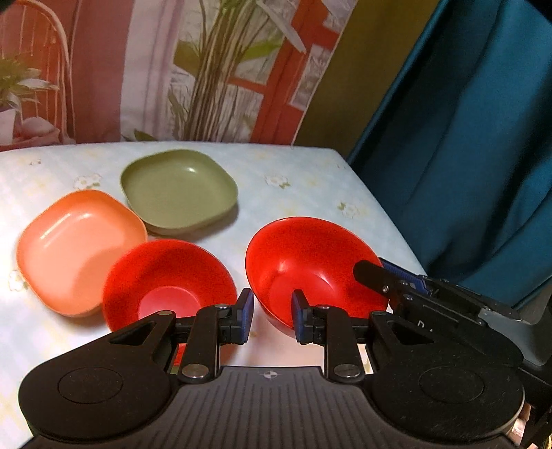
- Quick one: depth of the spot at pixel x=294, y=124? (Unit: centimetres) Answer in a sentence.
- The spot at pixel x=294, y=124 is at a depth of 56.8 cm.
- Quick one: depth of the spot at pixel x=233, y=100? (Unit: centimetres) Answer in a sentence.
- The spot at pixel x=233, y=100 is at a depth of 47.5 cm.
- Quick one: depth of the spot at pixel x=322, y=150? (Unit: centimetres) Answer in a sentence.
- The spot at pixel x=322, y=150 is at a depth of 60.3 cm.
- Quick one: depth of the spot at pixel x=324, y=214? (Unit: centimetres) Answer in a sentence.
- The spot at pixel x=324, y=214 is at a depth of 43.4 cm.
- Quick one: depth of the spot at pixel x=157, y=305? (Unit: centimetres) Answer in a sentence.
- The spot at pixel x=157, y=305 is at a depth of 23.2 cm.
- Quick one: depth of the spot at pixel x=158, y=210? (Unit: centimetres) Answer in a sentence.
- The spot at pixel x=158, y=210 is at a depth of 31.8 cm.
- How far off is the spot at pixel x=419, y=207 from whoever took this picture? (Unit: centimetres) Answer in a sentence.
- The scene depth at the spot at pixel x=419, y=207 is 44.9 cm.
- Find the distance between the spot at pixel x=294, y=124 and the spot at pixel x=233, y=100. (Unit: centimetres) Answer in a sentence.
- Between the spot at pixel x=294, y=124 and the spot at pixel x=233, y=100, the distance is 16.4 cm.
